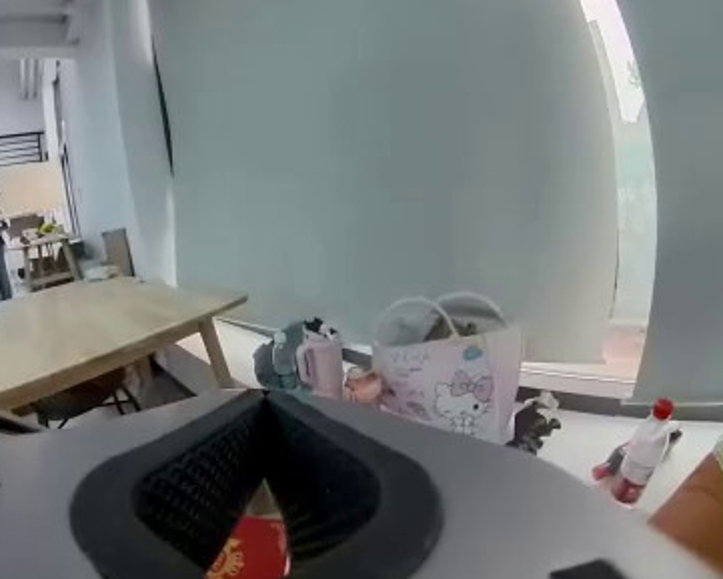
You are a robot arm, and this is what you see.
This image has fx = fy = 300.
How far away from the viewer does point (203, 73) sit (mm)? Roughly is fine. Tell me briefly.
942 millimeters or so.
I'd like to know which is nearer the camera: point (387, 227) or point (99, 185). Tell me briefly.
point (387, 227)
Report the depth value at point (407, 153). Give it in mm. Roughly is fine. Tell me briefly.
Roughly 719 millimeters from the viewpoint.
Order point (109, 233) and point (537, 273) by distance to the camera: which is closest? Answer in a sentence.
That would be point (537, 273).
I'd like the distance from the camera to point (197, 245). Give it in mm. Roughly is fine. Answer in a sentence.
Its depth is about 1377 millimeters.
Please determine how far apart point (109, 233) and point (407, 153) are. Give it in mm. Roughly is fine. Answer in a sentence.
The distance is about 1996 millimeters.
